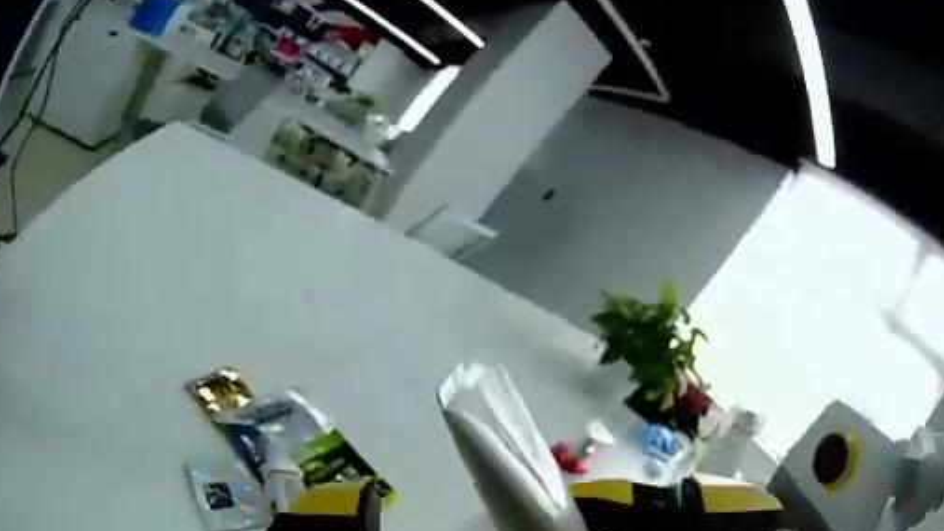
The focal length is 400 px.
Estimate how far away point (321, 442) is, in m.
0.334
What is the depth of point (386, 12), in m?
4.501
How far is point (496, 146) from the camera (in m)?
2.750
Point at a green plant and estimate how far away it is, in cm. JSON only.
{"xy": [654, 340], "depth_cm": 108.5}
